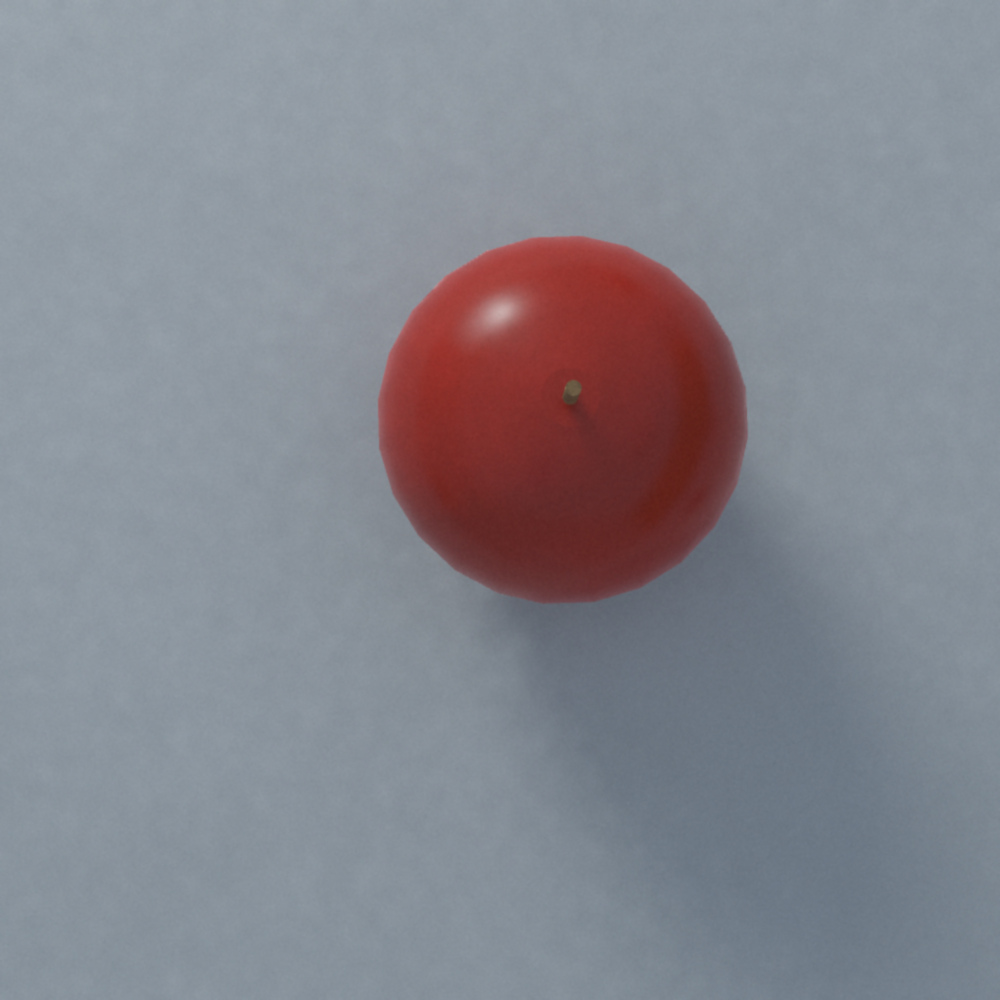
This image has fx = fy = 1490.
Question: Can you tell me which is farther away, the point at (614,256) or the point at (935,209)?
Answer: point at (935,209)

Question: Can you tell me which is farther away, the point at (467,470) or the point at (334,870)?
Answer: point at (334,870)

Question: Can you tell me which is farther away, the point at (843,528) or the point at (583,343)?
Answer: point at (843,528)

Question: need distance the point at (935,209) to the point at (614,256)
Measure in millimetres.
Answer: 90

